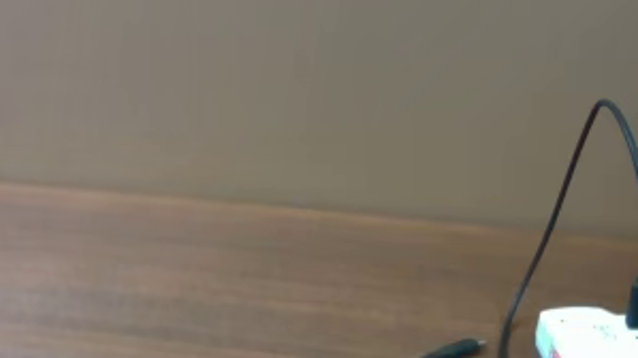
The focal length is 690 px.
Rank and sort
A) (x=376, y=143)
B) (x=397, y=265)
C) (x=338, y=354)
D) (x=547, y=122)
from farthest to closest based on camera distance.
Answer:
(x=376, y=143) → (x=547, y=122) → (x=397, y=265) → (x=338, y=354)

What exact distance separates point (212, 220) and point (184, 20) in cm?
17.8

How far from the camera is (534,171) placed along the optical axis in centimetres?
60.5

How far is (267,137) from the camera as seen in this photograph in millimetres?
654

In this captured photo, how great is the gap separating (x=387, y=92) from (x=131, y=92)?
0.241 meters

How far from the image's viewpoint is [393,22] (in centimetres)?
59.1

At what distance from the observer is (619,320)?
35.8 centimetres

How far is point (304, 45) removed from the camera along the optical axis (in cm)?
61.7

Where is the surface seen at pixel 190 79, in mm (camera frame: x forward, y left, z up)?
(653, 114, 89)

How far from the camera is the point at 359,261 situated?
561mm

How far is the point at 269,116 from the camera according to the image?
64.7 cm

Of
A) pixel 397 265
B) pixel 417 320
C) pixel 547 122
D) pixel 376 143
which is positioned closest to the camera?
pixel 417 320

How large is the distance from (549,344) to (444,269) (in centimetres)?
17.2

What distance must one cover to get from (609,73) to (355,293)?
27.9cm

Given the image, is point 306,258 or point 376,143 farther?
point 376,143

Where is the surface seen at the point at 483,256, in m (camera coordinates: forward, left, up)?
(0.561, -0.137, -0.065)

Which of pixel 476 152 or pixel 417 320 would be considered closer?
pixel 417 320

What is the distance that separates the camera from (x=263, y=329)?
0.468 m

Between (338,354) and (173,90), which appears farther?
(173,90)

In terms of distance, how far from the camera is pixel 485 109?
1.958 feet

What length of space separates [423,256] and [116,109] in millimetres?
327

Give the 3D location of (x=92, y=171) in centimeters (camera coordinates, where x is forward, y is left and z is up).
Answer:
(71.1, 22.1, 0.6)

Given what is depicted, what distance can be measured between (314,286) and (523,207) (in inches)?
8.69
